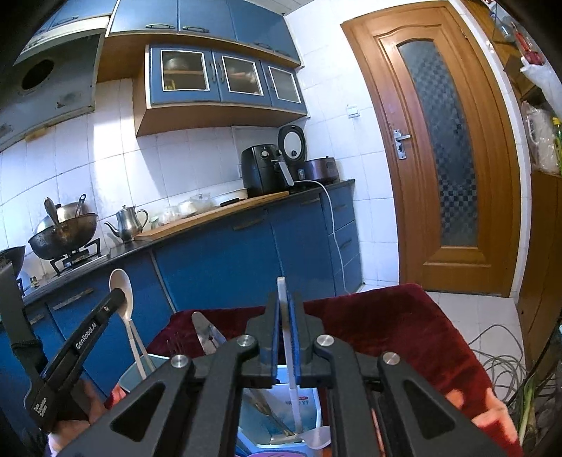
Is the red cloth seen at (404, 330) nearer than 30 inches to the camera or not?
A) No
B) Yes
B)
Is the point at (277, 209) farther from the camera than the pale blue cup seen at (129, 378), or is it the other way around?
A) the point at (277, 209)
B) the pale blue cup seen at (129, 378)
A)
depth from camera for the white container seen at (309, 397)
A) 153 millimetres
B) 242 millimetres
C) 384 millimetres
A)
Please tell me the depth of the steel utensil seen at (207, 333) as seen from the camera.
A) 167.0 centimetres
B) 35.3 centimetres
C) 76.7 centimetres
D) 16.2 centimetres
D)
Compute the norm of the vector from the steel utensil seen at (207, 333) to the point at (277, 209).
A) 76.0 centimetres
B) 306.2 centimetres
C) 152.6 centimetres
A)
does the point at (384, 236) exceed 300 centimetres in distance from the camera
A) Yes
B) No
B)
